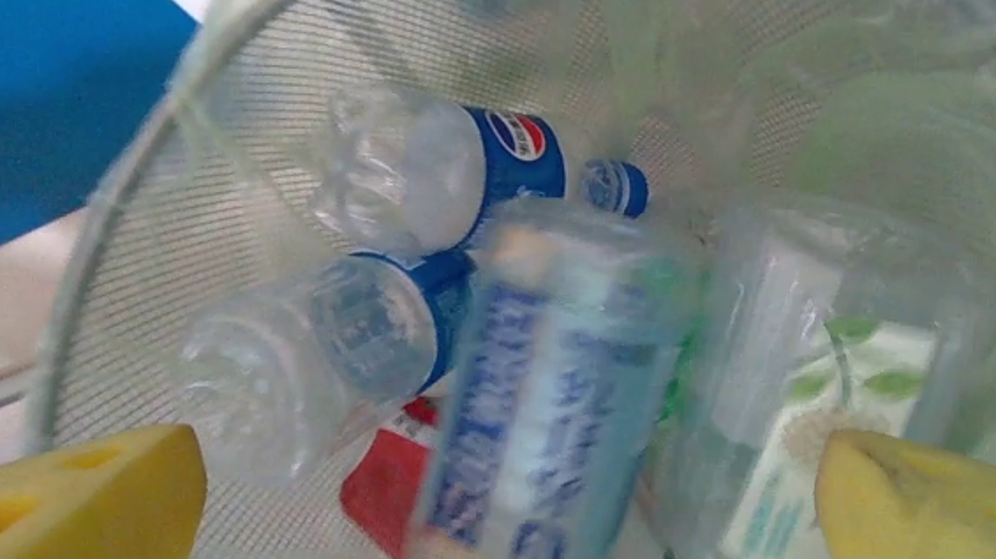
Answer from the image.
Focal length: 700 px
How far does the blue label at (526, 164) lie from the point of view of this shot in cm?
Answer: About 26.6 cm
Which way, and how far, should the hand shift sideways to be centered on the blue label at (526, 164) in cm?
Answer: 0.7 cm right
